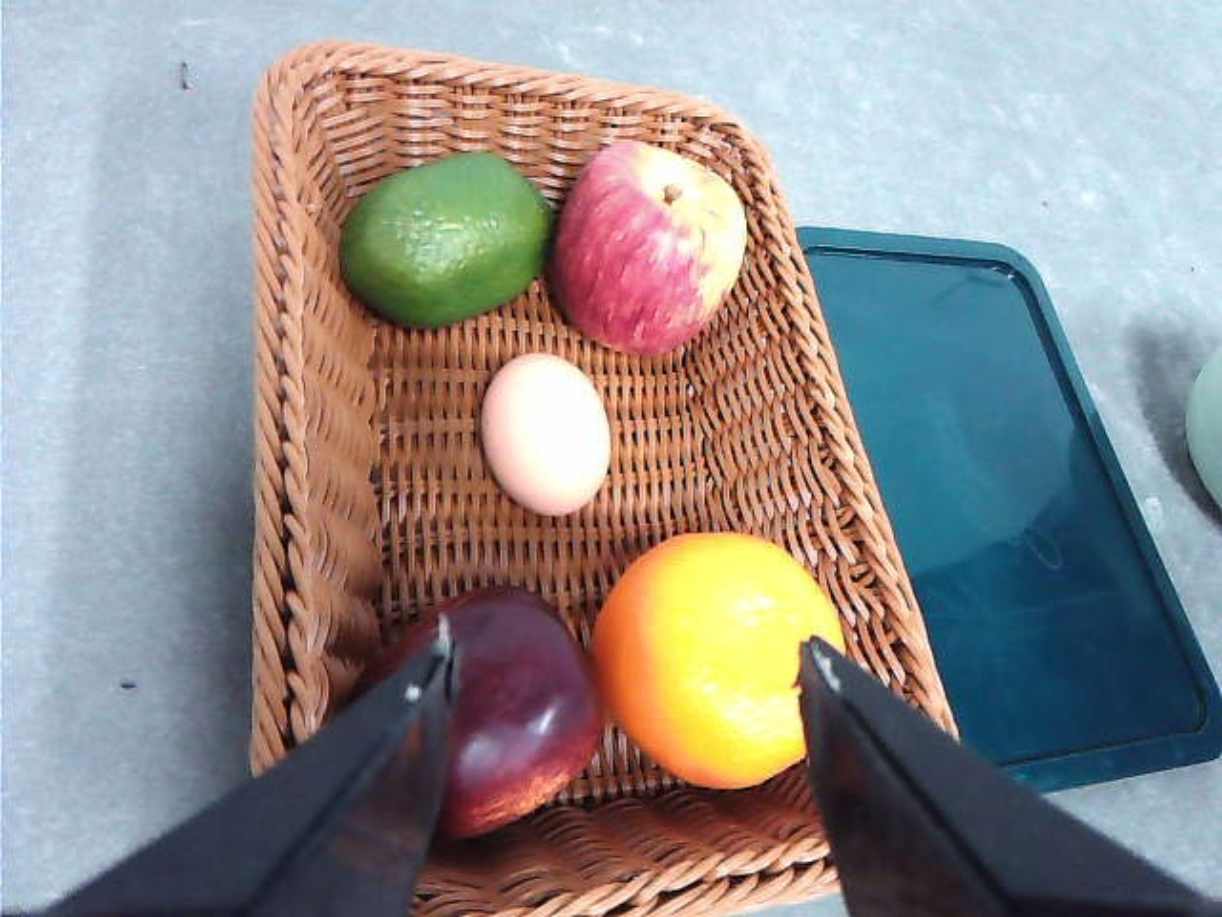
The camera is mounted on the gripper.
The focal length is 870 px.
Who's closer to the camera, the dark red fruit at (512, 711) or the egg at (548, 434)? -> The dark red fruit is closest.
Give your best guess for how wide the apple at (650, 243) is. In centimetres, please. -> The apple at (650, 243): about 6.9 cm.
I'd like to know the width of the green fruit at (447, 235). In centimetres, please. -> roughly 5.3 cm
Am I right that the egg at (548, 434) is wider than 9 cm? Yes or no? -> no
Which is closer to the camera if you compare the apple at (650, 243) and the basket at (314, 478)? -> That's the basket.
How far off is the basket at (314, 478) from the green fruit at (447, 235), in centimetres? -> Straight line: 9.9 cm.
